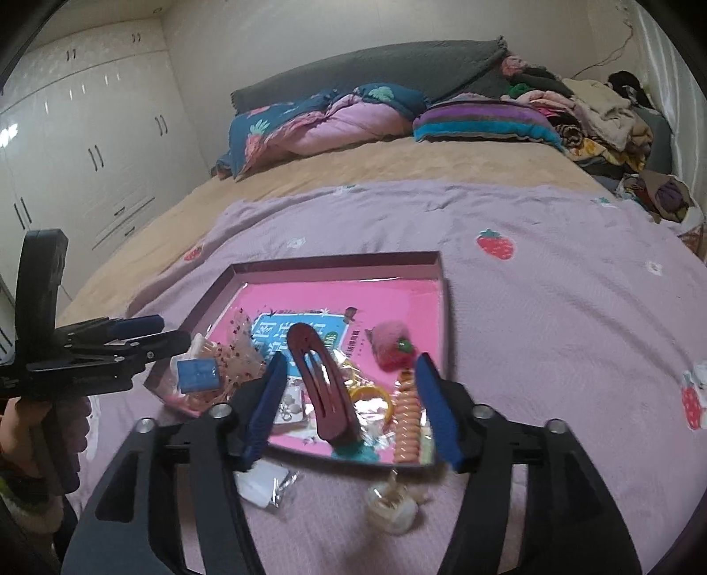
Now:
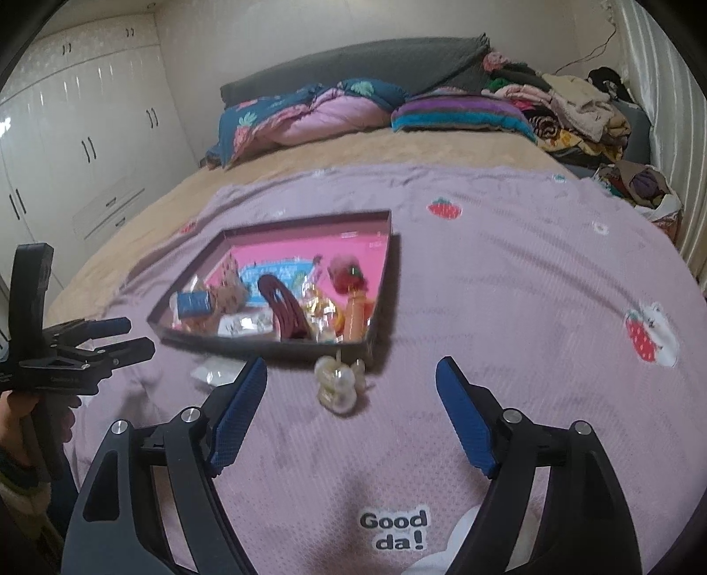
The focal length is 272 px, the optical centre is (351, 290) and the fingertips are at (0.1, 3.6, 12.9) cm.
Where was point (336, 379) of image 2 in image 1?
[394, 513]
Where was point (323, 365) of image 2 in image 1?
[377, 495]
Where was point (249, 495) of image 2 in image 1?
out of view
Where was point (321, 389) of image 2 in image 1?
[371, 512]
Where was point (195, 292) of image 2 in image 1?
[198, 359]
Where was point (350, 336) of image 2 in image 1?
[404, 447]
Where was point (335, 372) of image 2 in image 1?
[392, 504]
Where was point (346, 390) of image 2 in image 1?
[404, 520]
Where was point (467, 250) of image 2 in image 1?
[531, 306]
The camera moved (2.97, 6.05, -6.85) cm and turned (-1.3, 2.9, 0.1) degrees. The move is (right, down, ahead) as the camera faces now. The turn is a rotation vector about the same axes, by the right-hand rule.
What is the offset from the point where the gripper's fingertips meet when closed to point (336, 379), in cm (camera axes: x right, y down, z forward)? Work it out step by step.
Match in image 1: (394, 513)
Lens distortion: too large to triangulate
Depth by eye ≈ 18.8 cm
Right of the camera ≈ -1.1 cm
Down from the camera ≈ 6.4 cm
From the fingertips = (right, down, depth) − fingertips = (-1.1, 6.4, 18.8) − (0.1, 3.6, 12.9) = (-1.2, 2.8, 5.9) cm
Between the fingers? no
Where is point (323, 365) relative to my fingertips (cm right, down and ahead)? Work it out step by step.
Match in image 1: (377, 495)
Lens distortion: too large to triangulate
Depth by eye ≈ 19.8 cm
Right of the camera ≈ -2.1 cm
Down from the camera ≈ 5.6 cm
From the fingertips = (right, down, depth) − fingertips = (-2.1, 5.6, 19.8) − (0.1, 3.6, 12.9) = (-2.2, 2.0, 6.9) cm
Between the fingers? no
